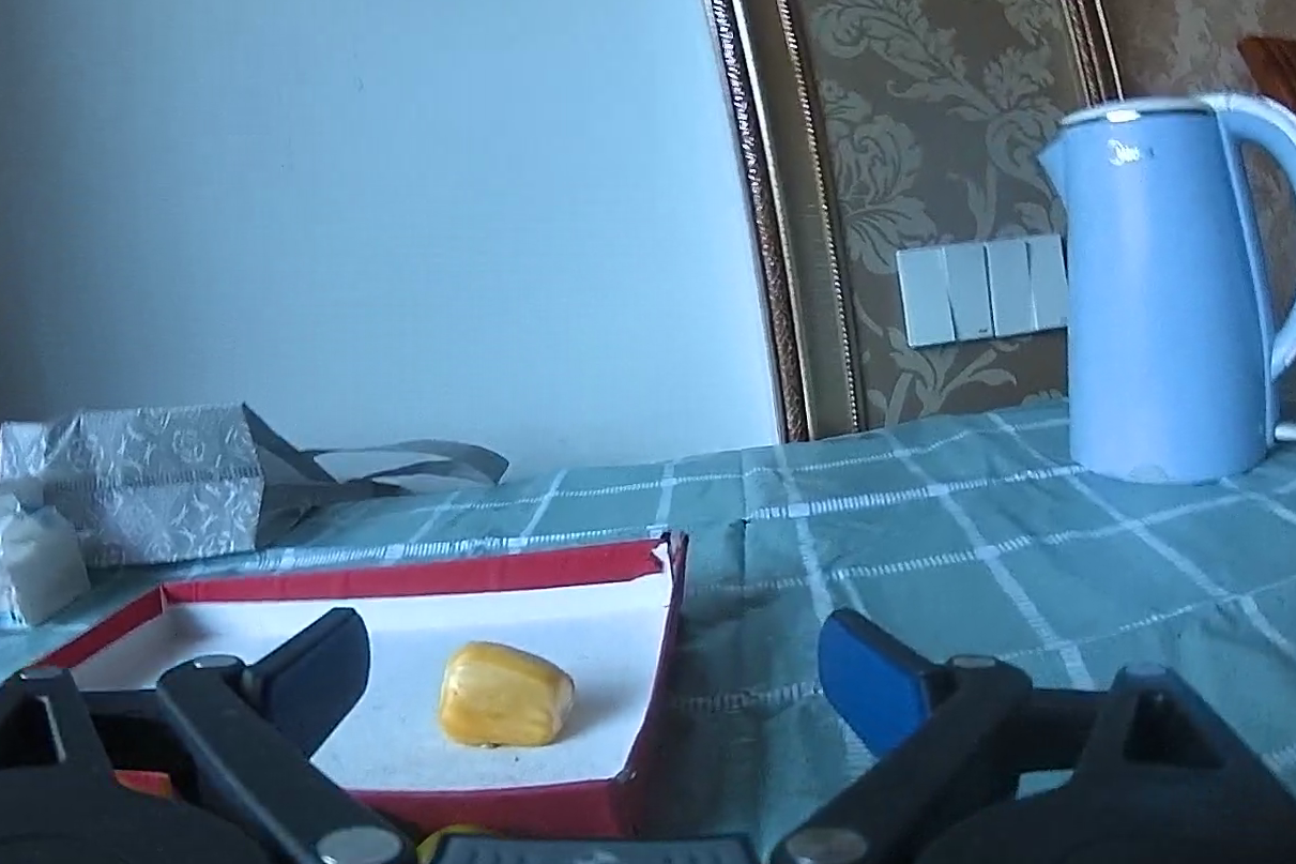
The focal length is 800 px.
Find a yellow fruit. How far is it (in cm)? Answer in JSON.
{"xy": [512, 697], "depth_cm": 27.6}
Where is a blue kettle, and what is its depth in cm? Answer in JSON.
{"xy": [1177, 354], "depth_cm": 37.6}
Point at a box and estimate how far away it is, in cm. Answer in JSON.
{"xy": [595, 610], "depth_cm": 37.6}
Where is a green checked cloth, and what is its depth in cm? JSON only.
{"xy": [1077, 552], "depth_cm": 33.8}
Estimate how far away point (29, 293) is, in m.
0.895
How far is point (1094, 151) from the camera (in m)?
0.397
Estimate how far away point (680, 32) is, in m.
0.723
